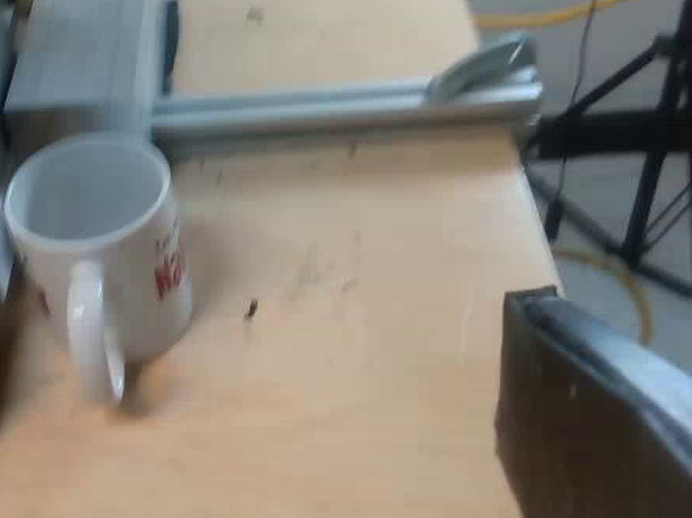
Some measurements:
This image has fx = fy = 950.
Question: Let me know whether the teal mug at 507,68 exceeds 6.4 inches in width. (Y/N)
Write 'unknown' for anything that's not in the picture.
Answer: unknown

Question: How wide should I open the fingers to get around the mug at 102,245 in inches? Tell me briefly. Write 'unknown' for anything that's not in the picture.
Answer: About 2.9 inches.

